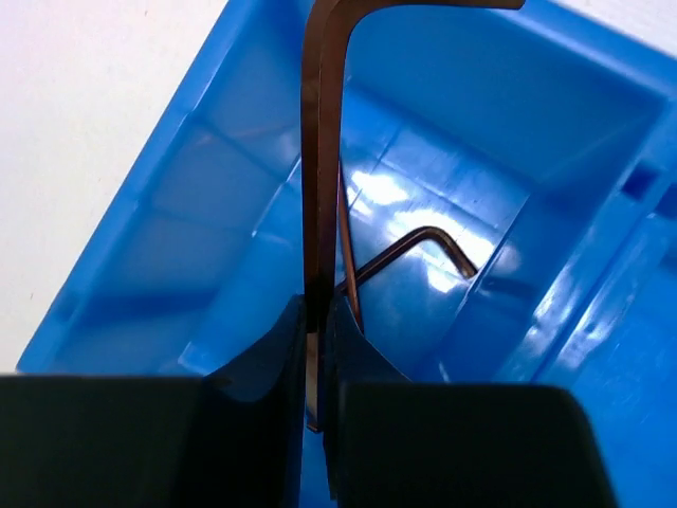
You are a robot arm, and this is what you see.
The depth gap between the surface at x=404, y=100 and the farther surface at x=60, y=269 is 53 millimetres.
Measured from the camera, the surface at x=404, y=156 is 236 millimetres away.
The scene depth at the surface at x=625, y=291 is 121 millimetres.
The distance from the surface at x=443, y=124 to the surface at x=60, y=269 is 258 millimetres.
